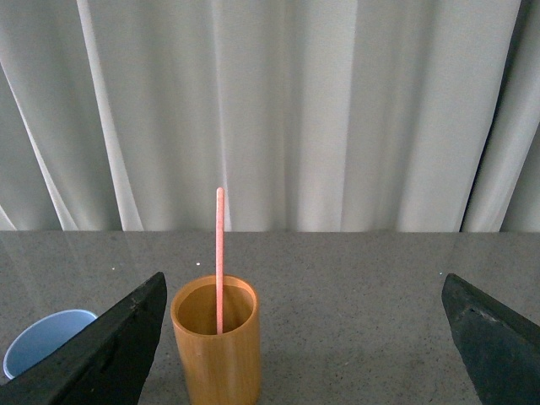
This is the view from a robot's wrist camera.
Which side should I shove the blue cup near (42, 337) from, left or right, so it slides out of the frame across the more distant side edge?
left

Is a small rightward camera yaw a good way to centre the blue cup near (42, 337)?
no

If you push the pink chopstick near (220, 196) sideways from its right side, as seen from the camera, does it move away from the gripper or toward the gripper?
away from the gripper

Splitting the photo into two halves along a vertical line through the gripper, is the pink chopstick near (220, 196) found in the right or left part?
left

